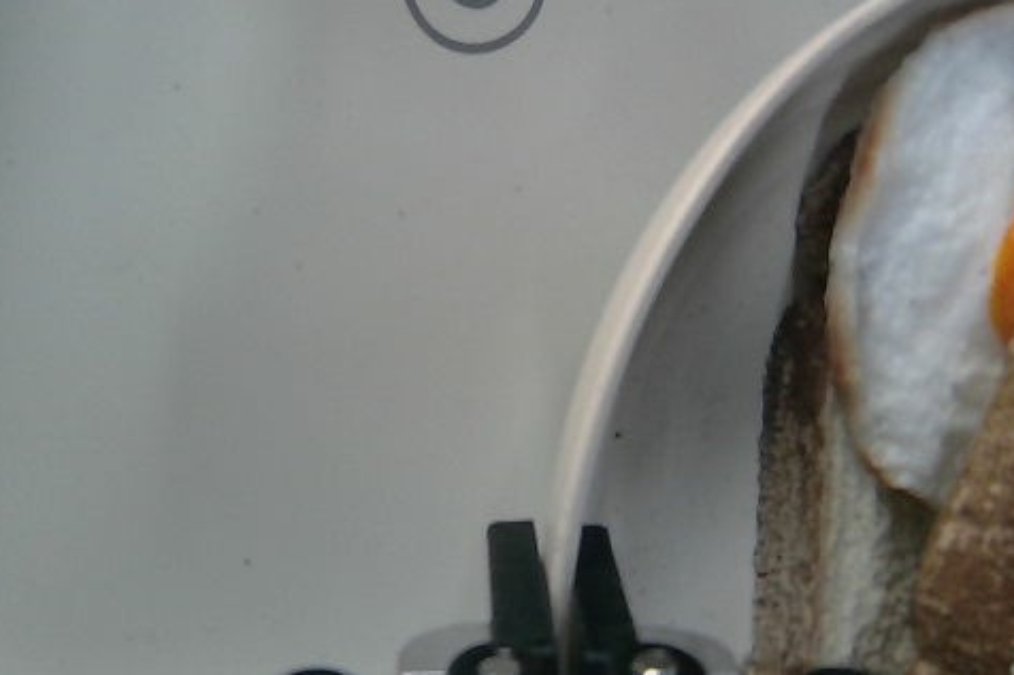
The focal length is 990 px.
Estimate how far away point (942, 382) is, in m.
0.170
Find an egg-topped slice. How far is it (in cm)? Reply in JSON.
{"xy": [970, 137], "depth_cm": 16.7}
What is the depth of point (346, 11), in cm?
19.2
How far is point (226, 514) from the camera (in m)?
0.191
